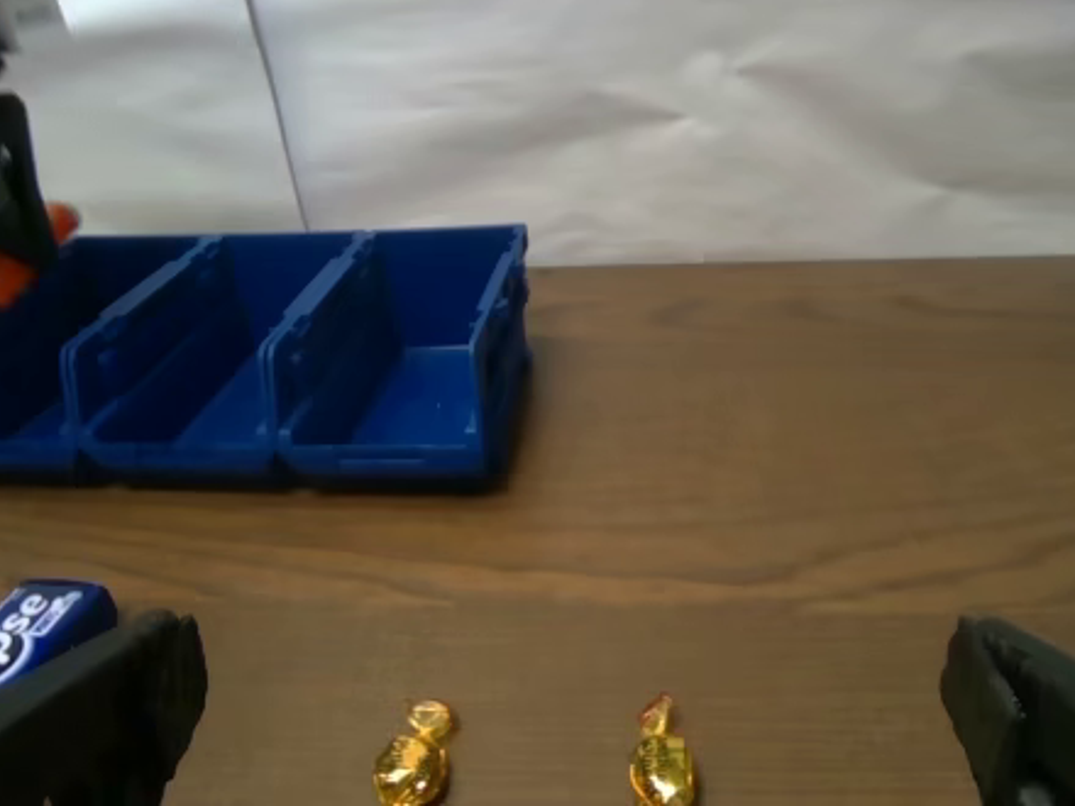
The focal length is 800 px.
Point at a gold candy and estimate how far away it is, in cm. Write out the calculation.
Pixel: (409, 765)
Edges: (381, 750), (447, 756)
Size in pixels = √((447 - 381)² + (756 - 750)²) = 66 px
Real size ≈ 2.2 cm
Distance = focal length · real size / size in pixels = 800 · 2.2 / 66 = 26.7 cm
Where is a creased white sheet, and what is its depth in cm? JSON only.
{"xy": [741, 94], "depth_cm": 52.7}
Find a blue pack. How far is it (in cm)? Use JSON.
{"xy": [52, 614], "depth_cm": 30.0}
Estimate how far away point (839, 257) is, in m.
0.58
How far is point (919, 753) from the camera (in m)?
0.26
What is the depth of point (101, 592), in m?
0.31
